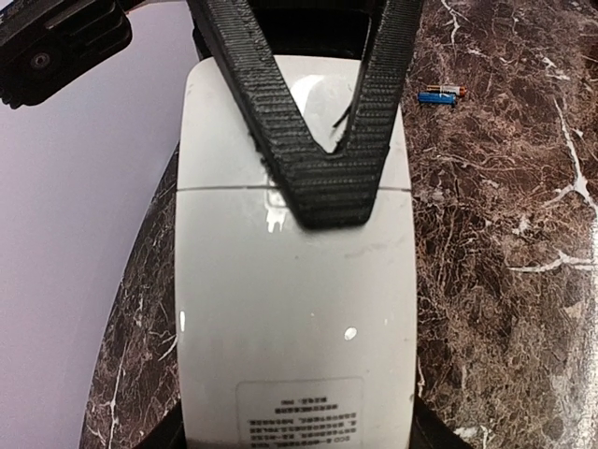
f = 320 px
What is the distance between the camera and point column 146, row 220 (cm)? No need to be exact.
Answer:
I'd say 51 cm.
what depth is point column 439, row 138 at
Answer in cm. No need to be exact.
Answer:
Depth: 28 cm.
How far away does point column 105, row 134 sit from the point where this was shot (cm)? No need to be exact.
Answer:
Around 48 cm.
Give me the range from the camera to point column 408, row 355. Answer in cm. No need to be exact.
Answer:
7 cm, roughly.
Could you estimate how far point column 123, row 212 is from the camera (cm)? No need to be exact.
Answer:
51 cm.
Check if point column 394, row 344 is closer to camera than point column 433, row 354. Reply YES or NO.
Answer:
YES
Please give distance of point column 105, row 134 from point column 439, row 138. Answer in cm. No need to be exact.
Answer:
My estimate is 51 cm.
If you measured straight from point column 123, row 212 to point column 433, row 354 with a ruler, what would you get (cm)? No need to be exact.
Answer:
Best guess: 52 cm.
